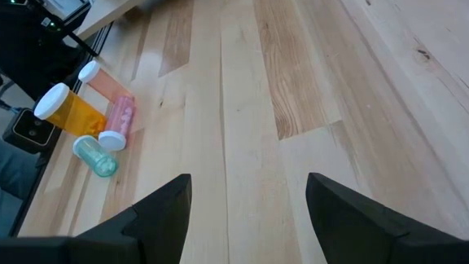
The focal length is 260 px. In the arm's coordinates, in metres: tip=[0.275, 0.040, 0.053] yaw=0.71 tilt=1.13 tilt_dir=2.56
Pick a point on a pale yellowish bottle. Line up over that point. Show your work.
Pale yellowish bottle: at (62, 108)
Spot straight below the gripper: (295, 232)
Offset right in the picture ≈ -0.207 m
Offset up in the picture ≈ 0.145 m
Picture right, in the arm's axes = (cos(yaw), sin(yaw)) = (cos(0.71), sin(0.71)) = (0.758, 0.652)
Picture up, in the arm's axes = (-sin(yaw), cos(yaw)) = (-0.652, 0.758)
Move = offset right × picture right + offset up × picture up = -0.207 × (0.758, 0.652) + 0.145 × (-0.652, 0.758) = (-0.251, -0.025) m
New position = tip + move = (0.275, 0.040) + (-0.251, -0.025) = (0.024, 0.015) m
Distance to move = √((-0.251)² + (-0.025)²) = 0.252 m
Lined up before moving (within 0.02 m)? 0.252 ≥ 0.02, so no
